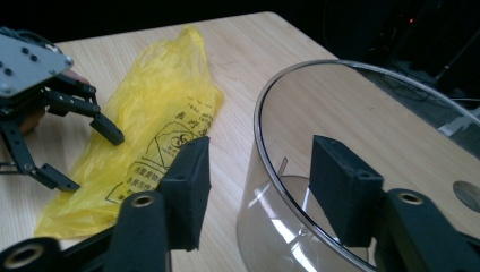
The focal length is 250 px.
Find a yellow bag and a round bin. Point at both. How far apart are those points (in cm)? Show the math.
Yellow bag: at (162, 107), depth ≈ 33.5 cm
Round bin: at (346, 101), depth ≈ 19.0 cm
Gap in the image plane ≈ 18.9 cm
Depth gap = 33.5 - 19.0 = 14.5 cm
Straight-line distance = √(gap in the image plane² + depth gap²) = √(18.9² + 14.5²) = 23.8 cm
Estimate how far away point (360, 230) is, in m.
0.072
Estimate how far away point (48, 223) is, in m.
0.221
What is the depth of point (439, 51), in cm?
173.9
